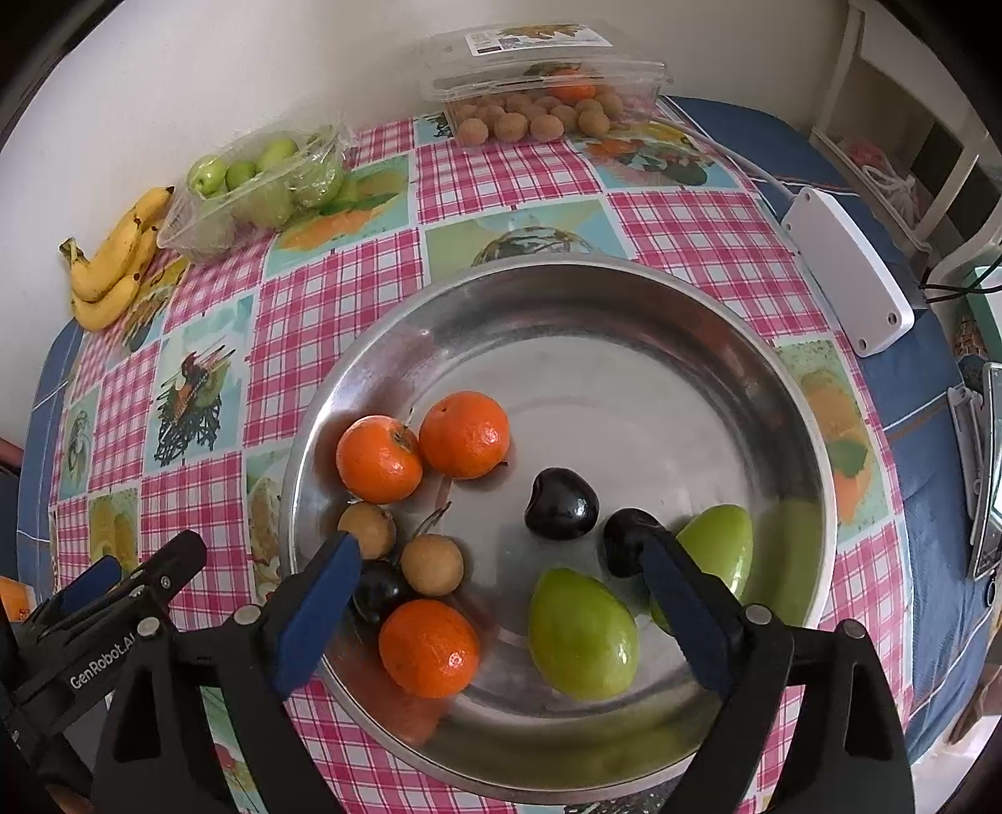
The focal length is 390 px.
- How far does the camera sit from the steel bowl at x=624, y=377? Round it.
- approximately 18 centimetres
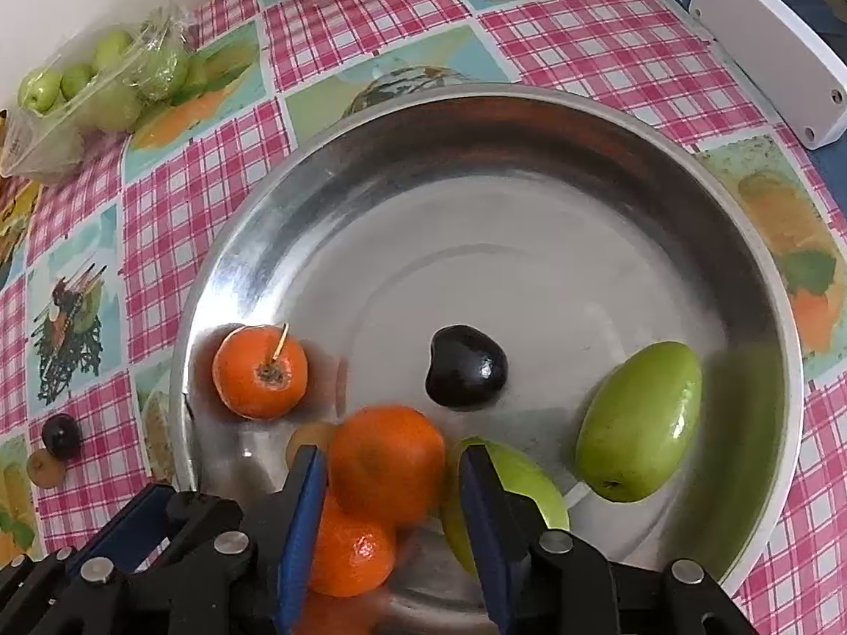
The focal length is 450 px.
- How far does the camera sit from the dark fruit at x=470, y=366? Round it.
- approximately 15 centimetres
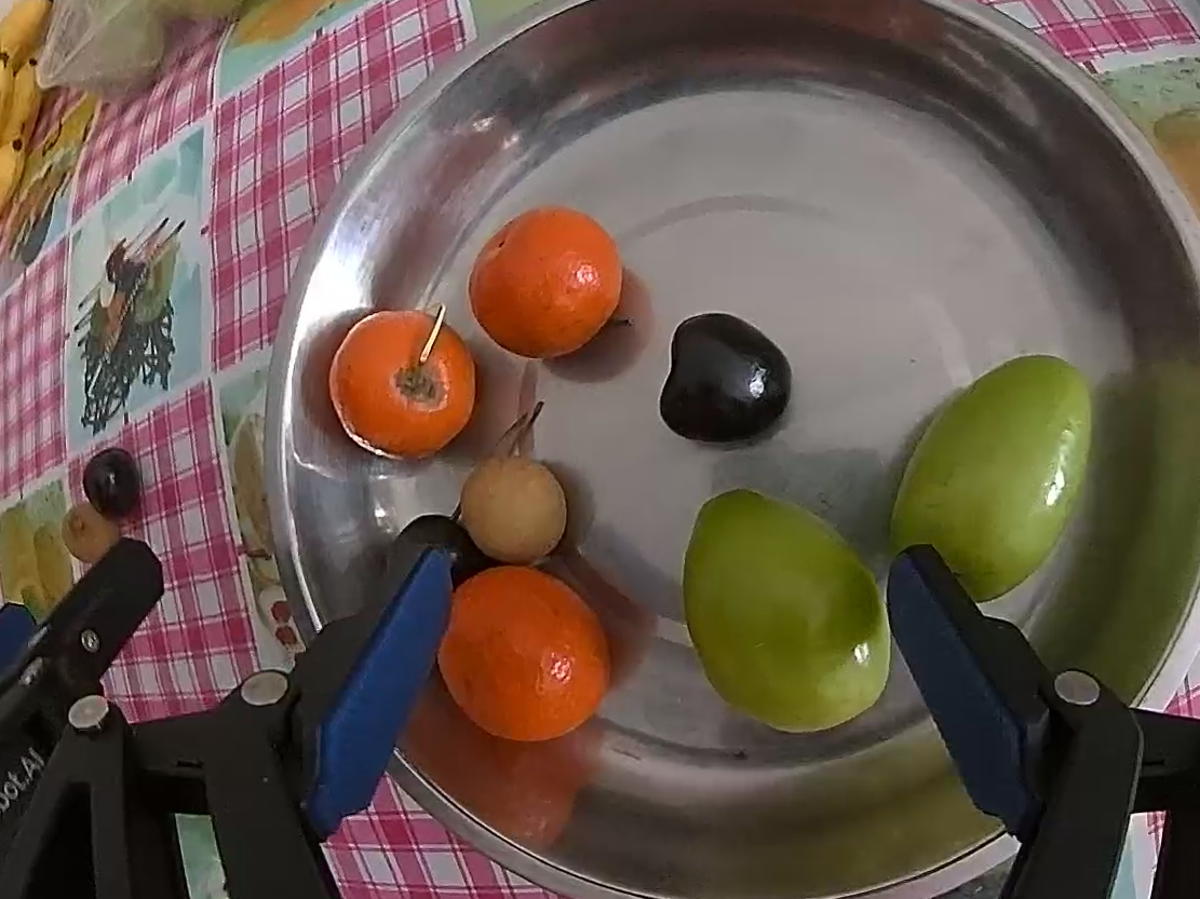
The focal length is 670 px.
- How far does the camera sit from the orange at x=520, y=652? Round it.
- approximately 13 centimetres
